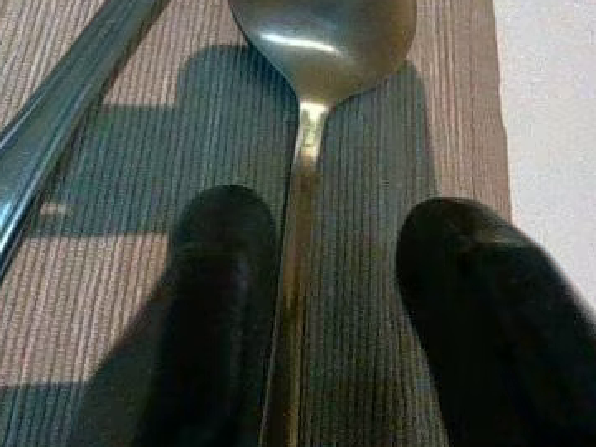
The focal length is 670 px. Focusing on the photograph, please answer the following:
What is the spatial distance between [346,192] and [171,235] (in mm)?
32

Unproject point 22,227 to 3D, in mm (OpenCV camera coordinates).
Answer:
(-42, 1, 101)

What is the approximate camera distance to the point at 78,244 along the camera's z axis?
103 mm

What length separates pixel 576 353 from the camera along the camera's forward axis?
0.066 metres

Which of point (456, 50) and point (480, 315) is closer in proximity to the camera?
point (480, 315)

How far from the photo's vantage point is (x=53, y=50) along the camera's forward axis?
0.374 feet

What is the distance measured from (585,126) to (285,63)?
68mm

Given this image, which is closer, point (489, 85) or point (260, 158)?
point (260, 158)

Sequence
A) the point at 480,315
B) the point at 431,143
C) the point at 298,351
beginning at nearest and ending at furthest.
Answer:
the point at 480,315
the point at 298,351
the point at 431,143

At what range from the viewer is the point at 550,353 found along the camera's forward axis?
6.6cm

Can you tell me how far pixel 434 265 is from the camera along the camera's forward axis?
96 millimetres

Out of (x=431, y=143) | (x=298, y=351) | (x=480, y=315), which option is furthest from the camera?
(x=431, y=143)

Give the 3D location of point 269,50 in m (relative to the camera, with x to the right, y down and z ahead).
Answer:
(-0.006, -0.033, 0.124)

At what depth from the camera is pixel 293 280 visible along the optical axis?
4.25 inches

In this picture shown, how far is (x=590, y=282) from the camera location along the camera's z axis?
12.9 cm

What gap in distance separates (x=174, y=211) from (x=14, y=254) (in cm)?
2.5

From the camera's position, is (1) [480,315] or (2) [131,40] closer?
(1) [480,315]

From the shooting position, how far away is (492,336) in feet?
0.236

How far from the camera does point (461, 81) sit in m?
0.136

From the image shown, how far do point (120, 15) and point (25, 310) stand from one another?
5.5 cm

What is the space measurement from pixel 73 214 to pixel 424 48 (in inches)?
3.04

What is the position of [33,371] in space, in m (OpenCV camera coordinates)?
(-0.038, 0.021, 0.095)

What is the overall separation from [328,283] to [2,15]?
7.4 cm
